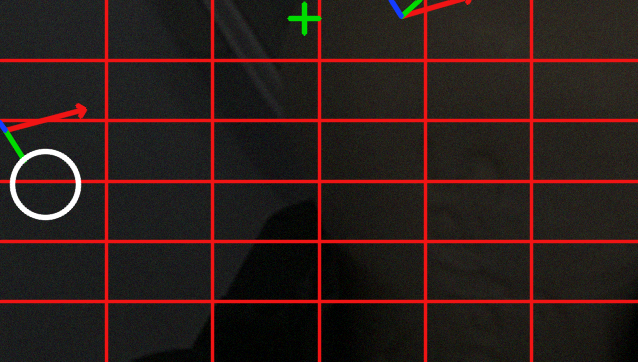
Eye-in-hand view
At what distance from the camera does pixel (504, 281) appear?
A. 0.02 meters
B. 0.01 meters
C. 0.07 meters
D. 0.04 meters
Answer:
C.
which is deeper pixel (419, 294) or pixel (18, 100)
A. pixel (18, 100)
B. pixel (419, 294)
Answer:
A.
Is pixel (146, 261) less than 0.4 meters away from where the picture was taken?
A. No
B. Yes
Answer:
B.
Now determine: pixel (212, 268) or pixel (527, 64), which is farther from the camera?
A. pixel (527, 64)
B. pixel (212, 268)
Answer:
B.
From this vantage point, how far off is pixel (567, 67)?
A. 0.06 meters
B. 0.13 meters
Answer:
A.
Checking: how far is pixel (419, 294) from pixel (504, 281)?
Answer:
0.01 meters
